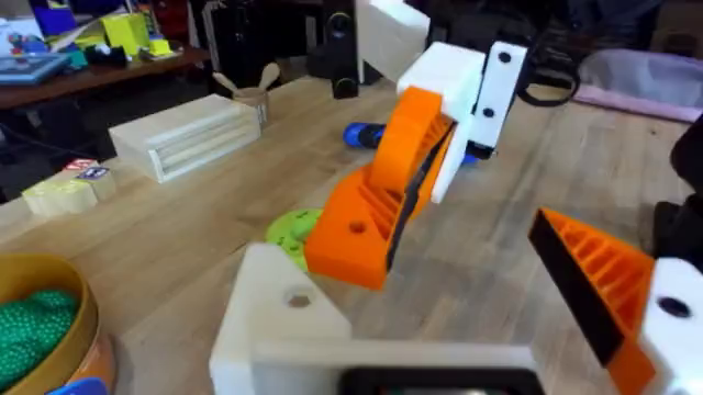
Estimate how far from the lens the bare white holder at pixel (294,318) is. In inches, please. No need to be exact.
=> Estimated at 4 inches.
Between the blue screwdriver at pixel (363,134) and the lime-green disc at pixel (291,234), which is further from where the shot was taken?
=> The blue screwdriver is the farther one.
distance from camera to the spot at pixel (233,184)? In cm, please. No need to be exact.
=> That's 55 centimetres.
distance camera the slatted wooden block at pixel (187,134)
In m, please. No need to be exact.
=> Depth: 0.58 metres.
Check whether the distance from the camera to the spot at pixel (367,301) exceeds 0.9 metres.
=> No
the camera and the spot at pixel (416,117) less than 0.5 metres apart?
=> Yes
